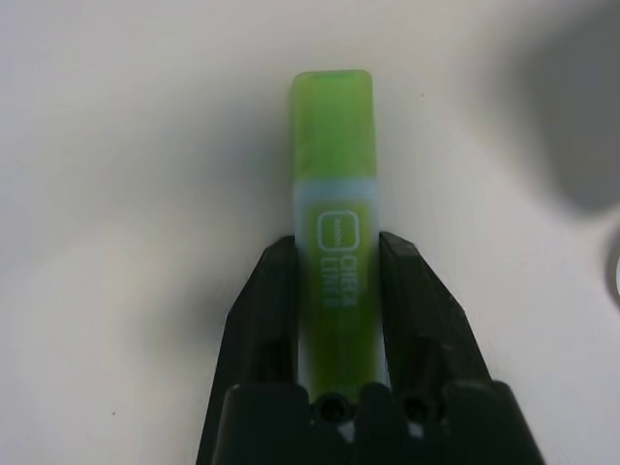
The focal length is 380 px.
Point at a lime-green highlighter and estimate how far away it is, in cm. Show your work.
Pixel: (336, 228)
Endpoints: (296, 238), (378, 235)
Span in pixels = √((378 − 296)² + (238 − 235)²) = 82 px
True span ≈ 2.3 cm
Depth = focal length × true span ÷ span in pixels = 380 × 2.3 ÷ 82 = 10.7 cm
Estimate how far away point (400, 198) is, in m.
0.117
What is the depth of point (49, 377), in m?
0.113
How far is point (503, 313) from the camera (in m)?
0.112
